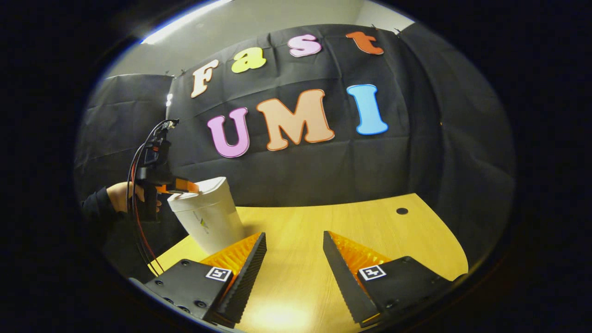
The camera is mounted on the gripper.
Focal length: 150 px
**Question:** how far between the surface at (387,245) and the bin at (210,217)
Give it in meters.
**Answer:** 0.549 m.

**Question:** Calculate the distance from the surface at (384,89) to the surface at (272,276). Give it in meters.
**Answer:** 1.003 m.

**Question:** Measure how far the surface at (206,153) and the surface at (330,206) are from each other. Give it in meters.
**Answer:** 0.840 m.

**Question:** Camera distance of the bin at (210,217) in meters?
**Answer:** 0.381 m.

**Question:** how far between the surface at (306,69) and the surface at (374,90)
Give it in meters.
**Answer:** 0.369 m.

